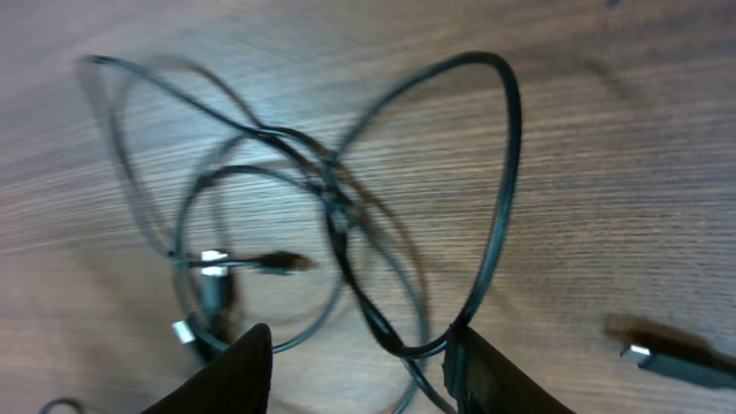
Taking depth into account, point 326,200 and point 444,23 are 8 centimetres apart.
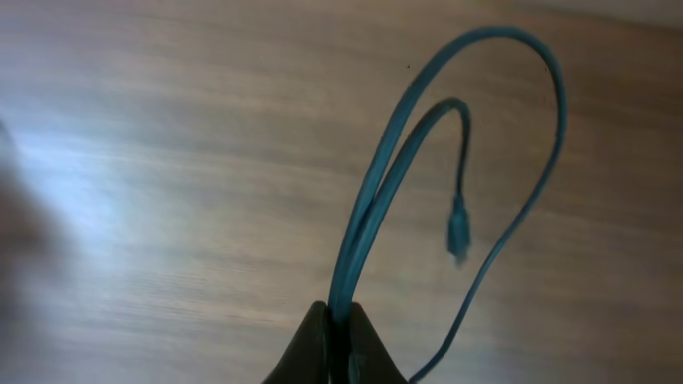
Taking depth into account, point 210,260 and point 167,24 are 25 centimetres apart.
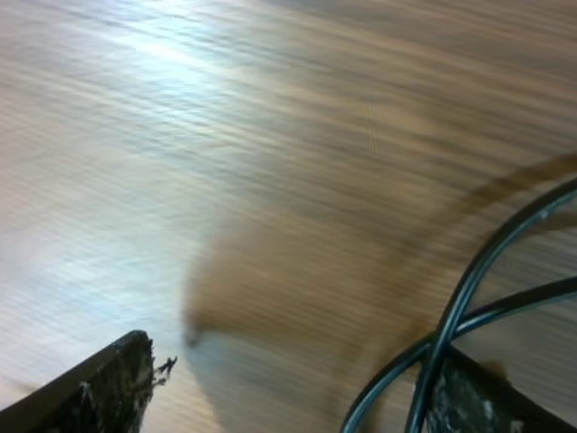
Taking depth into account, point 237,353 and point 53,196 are 7 centimetres apart.
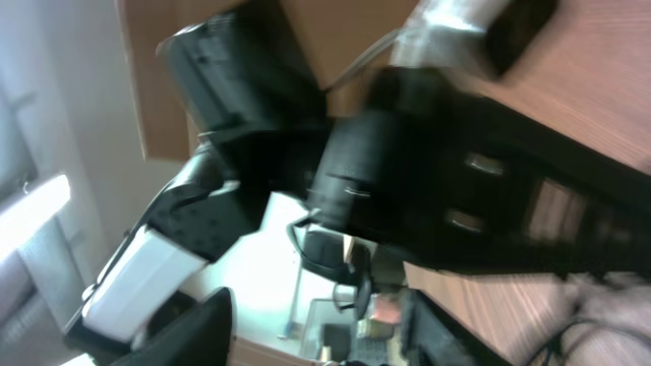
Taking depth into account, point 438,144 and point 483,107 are 2 centimetres apart.
